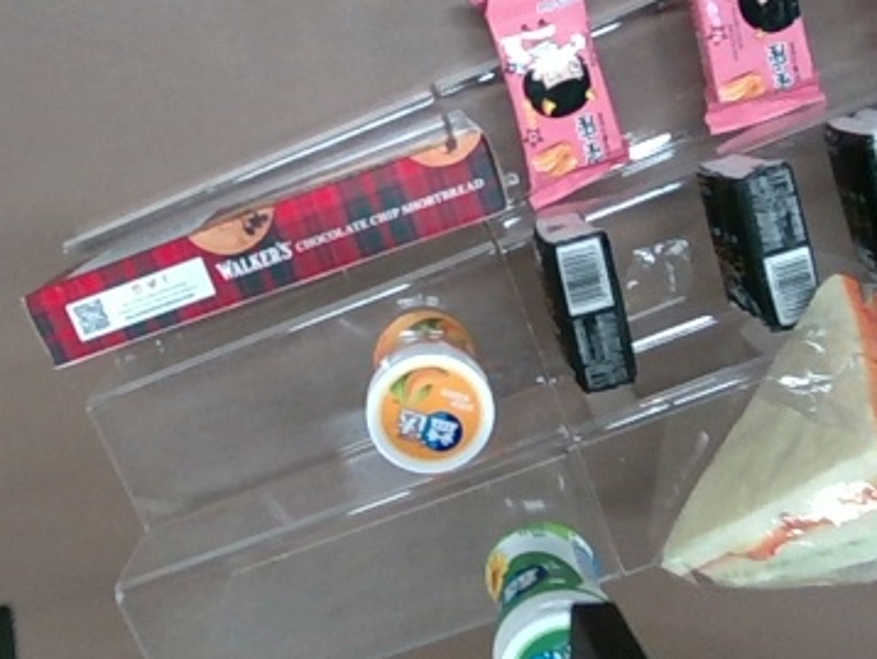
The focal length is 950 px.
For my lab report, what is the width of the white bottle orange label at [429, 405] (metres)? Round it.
The white bottle orange label at [429, 405]: about 0.05 m.
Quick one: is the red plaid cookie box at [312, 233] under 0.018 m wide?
No.
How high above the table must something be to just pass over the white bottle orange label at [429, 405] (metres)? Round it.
It reaches 0.17 m.
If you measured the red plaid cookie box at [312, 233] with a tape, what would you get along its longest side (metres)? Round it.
Maybe 0.24 m.
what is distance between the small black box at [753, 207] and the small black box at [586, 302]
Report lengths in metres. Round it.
approx 0.08 m
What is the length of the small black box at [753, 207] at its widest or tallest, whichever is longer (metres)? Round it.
0.08 m, roughly.
